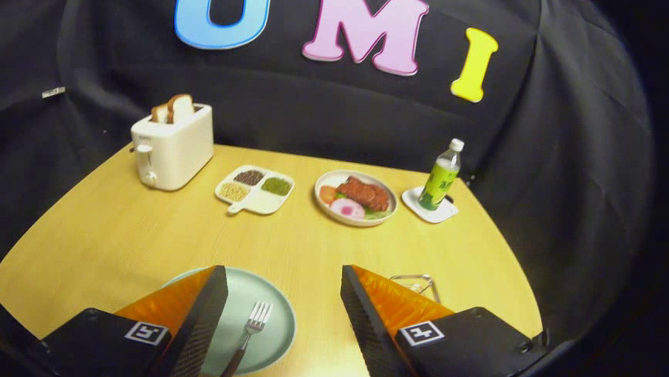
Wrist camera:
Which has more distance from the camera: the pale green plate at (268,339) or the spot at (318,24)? The spot at (318,24)
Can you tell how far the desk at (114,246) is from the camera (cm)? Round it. 32 cm
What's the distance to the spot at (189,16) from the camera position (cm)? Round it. 47 cm
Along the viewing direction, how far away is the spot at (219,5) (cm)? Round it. 47 cm
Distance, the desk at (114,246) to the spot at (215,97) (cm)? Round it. 57 cm
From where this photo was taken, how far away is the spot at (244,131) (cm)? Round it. 76 cm
